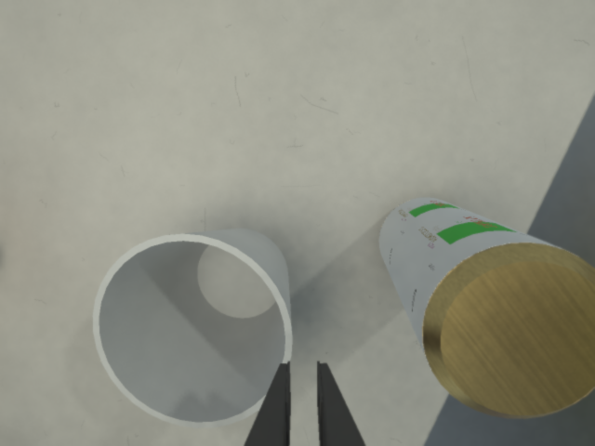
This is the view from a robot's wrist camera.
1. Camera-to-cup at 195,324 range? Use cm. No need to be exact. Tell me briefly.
23cm or so.
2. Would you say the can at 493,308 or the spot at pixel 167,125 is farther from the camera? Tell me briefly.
The spot at pixel 167,125 is more distant.
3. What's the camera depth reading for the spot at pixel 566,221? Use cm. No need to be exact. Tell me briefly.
The camera is 105cm from the spot at pixel 566,221.
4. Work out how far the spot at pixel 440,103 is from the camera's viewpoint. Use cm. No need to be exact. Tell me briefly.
22cm.
